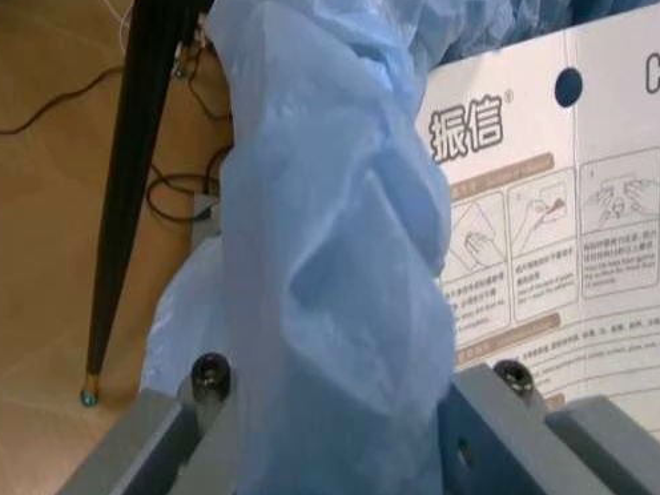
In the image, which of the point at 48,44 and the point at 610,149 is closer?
the point at 610,149

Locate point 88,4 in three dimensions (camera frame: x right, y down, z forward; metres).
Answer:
(-0.718, -0.542, 1.241)

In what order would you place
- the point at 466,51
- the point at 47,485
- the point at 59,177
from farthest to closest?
the point at 59,177 > the point at 47,485 > the point at 466,51

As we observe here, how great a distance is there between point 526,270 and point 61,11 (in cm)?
142.4

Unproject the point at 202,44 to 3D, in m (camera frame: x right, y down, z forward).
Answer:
(-0.379, -0.453, 1.276)

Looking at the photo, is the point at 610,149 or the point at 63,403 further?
the point at 63,403

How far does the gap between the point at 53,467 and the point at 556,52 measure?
0.90 m

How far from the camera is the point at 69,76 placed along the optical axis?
1.11 metres

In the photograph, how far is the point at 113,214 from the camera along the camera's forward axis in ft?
1.75

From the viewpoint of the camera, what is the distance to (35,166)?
3.176 feet

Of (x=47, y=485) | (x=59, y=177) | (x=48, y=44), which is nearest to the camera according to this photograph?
(x=47, y=485)

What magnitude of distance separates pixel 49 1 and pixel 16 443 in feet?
3.10

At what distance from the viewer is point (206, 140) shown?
120.5 cm

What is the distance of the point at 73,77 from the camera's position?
1.11 m

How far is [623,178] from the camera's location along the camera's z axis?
0.17 m

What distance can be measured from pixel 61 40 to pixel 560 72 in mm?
1345

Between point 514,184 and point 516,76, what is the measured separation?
0.03m

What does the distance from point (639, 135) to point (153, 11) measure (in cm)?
38.2

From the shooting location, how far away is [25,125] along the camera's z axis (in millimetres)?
1001

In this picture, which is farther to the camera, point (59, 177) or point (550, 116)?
point (59, 177)

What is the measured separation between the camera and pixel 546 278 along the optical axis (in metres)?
0.17

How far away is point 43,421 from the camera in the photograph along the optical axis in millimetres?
771

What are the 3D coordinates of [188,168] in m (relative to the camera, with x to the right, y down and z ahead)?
(-0.378, -0.157, 1.142)
